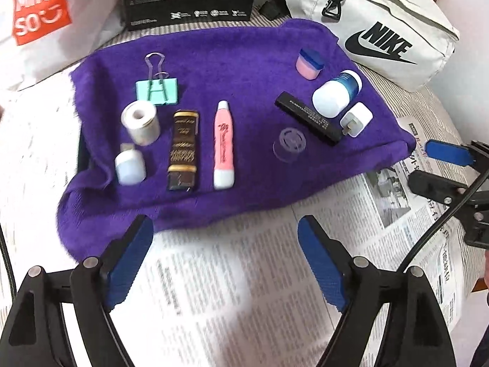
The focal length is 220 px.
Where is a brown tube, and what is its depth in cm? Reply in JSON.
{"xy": [184, 149], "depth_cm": 18.2}
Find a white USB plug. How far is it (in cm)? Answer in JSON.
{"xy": [129, 166], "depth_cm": 16.0}
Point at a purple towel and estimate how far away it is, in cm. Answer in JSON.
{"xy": [229, 63], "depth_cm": 25.2}
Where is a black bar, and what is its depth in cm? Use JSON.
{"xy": [308, 116], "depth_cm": 21.0}
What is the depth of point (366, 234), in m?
0.174
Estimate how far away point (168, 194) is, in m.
0.172
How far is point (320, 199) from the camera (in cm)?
18.8
